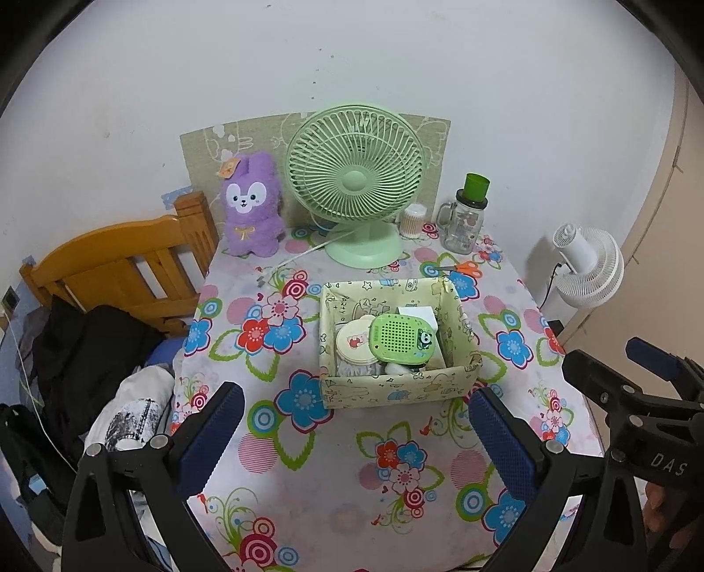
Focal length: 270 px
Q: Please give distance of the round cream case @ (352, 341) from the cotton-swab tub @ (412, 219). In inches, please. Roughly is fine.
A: Roughly 14 in
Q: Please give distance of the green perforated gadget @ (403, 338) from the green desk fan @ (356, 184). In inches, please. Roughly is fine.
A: Roughly 9 in
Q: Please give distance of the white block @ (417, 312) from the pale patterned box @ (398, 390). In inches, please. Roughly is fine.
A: Roughly 5 in
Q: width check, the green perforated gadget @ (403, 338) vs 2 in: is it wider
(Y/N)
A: Y
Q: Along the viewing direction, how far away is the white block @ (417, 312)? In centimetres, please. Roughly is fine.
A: Roughly 40 cm
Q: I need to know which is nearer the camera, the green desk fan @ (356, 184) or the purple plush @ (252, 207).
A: The green desk fan
